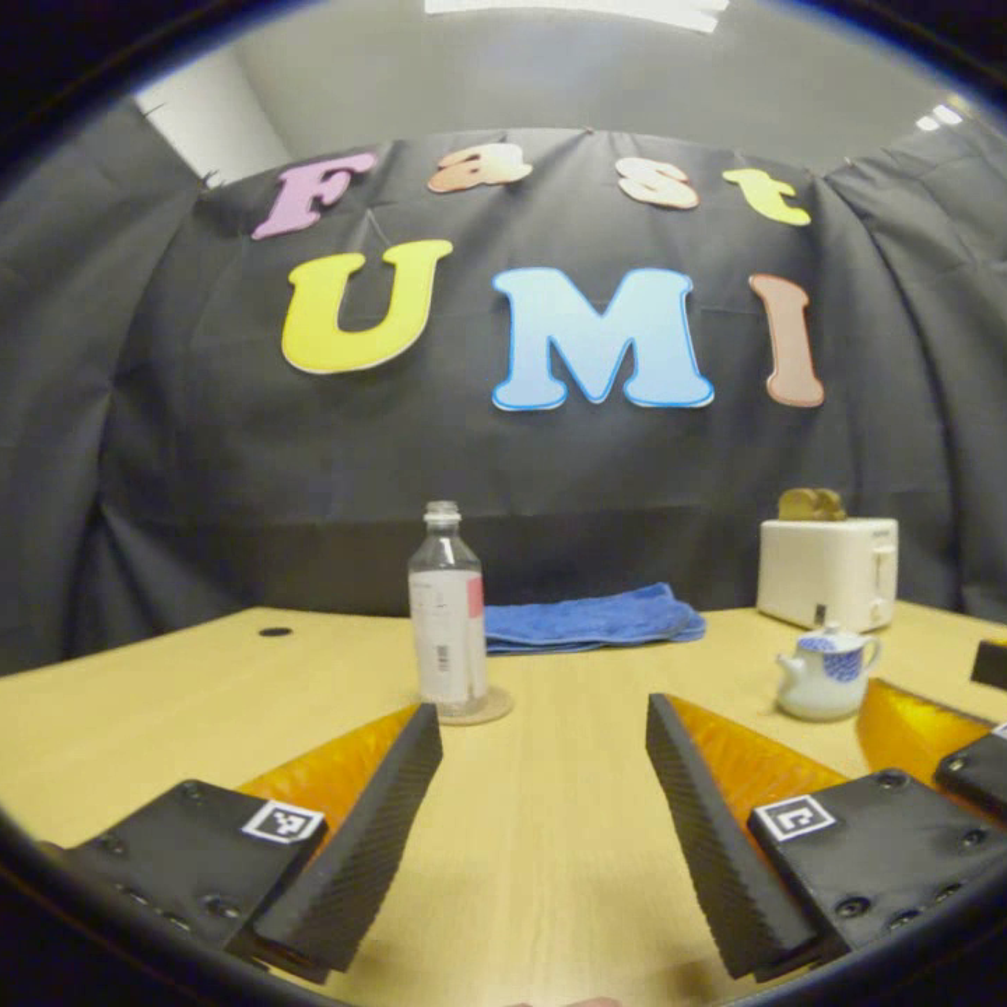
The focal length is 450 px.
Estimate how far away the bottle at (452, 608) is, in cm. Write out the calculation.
Actual span ≈ 6.1 cm
Endpoints: (410, 611), (483, 607)
Apparent span = √((483 - 410)² + (611 - 607)²) = 73 px
Depth = focal length × actual span / apparent span = 450 × 6.1 / 73 = 37.6 cm
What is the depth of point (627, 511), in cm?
70.6
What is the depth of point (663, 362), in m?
0.70
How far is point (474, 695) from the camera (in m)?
0.36
